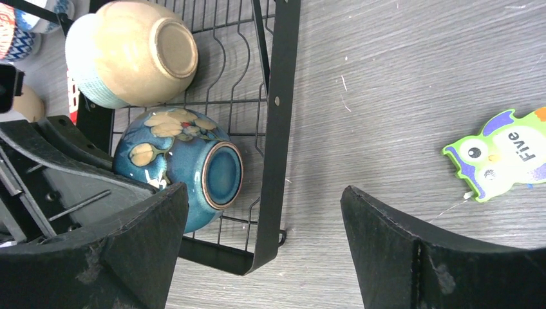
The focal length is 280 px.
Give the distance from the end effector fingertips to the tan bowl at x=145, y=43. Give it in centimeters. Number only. 21.4
